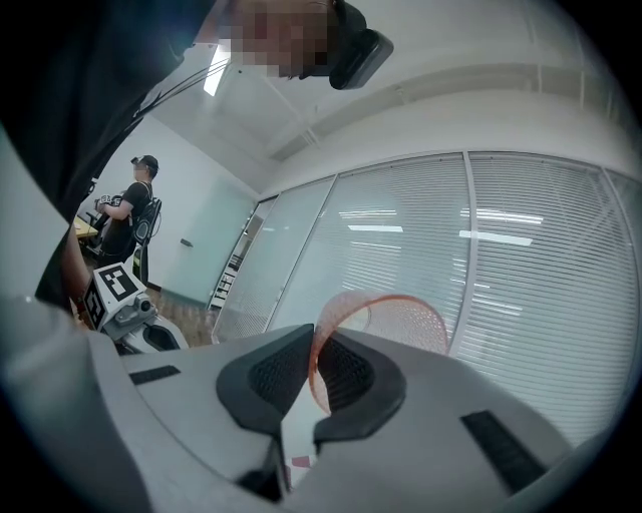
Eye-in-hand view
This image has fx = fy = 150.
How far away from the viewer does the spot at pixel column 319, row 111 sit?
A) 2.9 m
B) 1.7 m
B

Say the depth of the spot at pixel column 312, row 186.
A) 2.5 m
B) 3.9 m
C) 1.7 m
C

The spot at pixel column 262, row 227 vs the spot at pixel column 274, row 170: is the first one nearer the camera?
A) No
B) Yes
B

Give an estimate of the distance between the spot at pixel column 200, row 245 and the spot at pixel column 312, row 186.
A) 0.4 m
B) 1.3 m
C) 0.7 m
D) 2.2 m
D

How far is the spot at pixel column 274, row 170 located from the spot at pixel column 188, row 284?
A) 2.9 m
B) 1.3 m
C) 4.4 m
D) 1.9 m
A

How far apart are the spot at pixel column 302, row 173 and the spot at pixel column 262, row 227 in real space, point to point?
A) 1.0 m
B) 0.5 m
A

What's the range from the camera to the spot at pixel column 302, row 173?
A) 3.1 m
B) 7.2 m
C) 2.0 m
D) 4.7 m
C

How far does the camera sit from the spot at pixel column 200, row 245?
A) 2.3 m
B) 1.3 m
A

